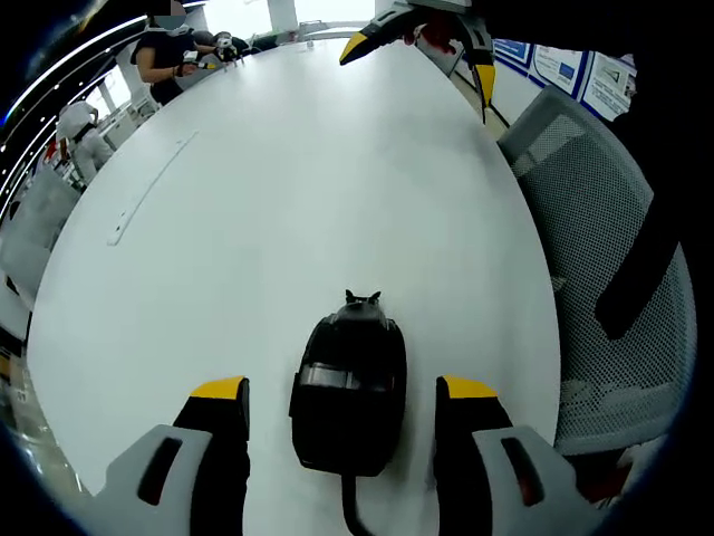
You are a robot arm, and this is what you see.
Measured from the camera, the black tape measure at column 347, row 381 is three inches away.
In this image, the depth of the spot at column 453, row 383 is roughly four inches.
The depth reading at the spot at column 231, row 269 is eight inches.
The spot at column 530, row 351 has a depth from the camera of six inches.
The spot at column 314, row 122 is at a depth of thirteen inches.
